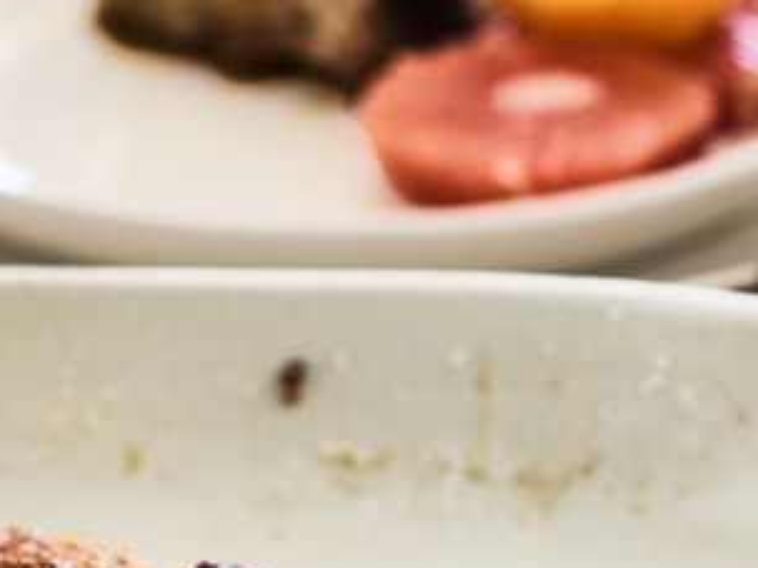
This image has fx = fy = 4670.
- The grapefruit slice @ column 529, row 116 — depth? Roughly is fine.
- 888 mm.
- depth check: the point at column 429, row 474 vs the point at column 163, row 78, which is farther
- The point at column 163, row 78.
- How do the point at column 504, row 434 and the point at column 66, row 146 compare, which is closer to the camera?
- The point at column 504, row 434.
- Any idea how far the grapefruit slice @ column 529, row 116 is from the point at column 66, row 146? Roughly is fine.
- 100 mm.
